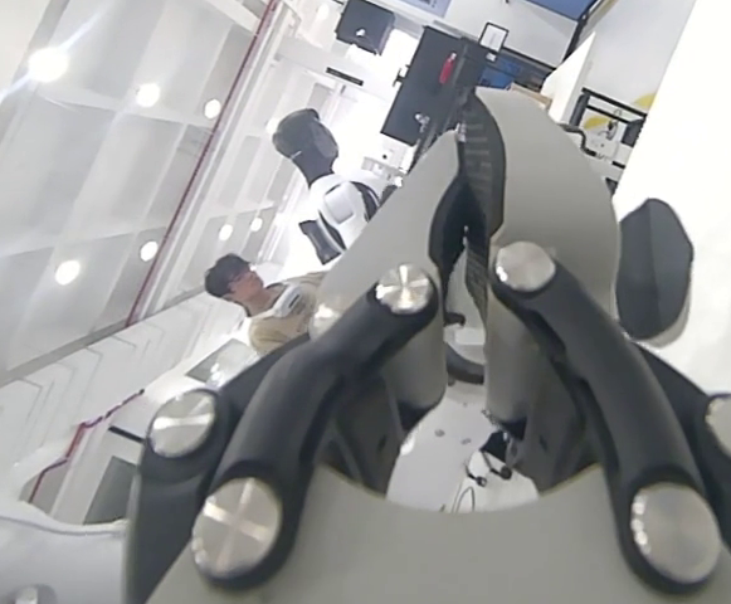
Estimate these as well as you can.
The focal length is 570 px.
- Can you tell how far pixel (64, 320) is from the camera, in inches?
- 218.9 inches
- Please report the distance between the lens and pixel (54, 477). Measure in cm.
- 575.4 centimetres
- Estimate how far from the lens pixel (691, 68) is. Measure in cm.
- 49.9 centimetres
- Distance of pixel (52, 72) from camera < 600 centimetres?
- yes
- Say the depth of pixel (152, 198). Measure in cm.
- 553.9 centimetres
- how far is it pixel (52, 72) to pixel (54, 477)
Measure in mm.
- 3287 millimetres
